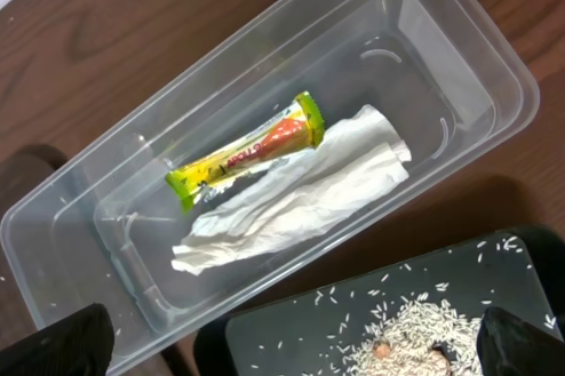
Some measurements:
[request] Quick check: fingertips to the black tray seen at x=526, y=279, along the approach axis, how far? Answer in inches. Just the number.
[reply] 5.9
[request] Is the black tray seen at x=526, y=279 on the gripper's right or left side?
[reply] right
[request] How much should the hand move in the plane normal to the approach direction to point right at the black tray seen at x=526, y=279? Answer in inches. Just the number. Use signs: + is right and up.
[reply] [6.7, -3.6]
